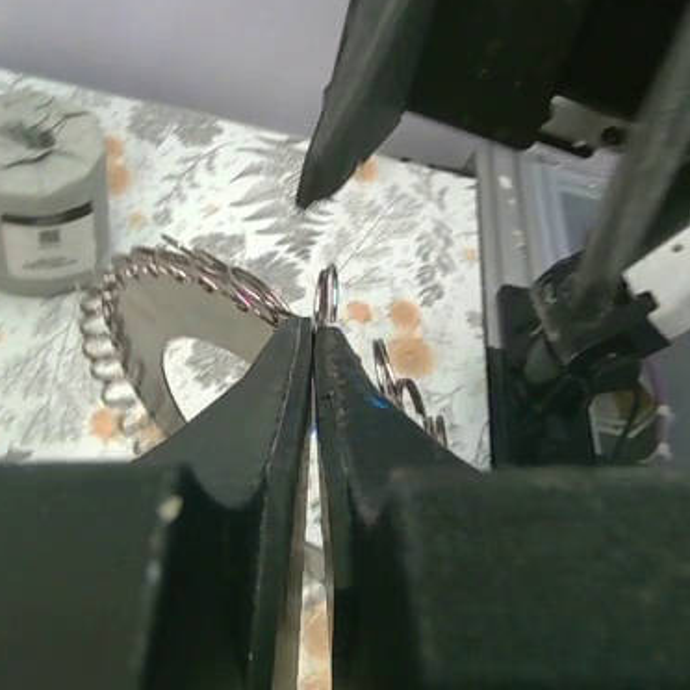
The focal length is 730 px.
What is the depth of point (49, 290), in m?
0.548
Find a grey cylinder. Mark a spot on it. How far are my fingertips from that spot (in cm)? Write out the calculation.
Where the fingertips would meet: at (312, 339), depth ≈ 14.9 cm
Grey cylinder: at (26, 153), depth ≈ 48.8 cm
Ahead = object depth - fingertip depth = 48.8 - 14.9 = 33.9 cm
Right of the fingertips ≈ -19.5 cm
Down from the fingertips ≈ -8.4 cm
Distance = √(ahead² + right² + down²) = √(33.9² + (-19.5)² + (-8.4)²) = 40.0 cm
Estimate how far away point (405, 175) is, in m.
0.732
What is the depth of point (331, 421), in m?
0.092
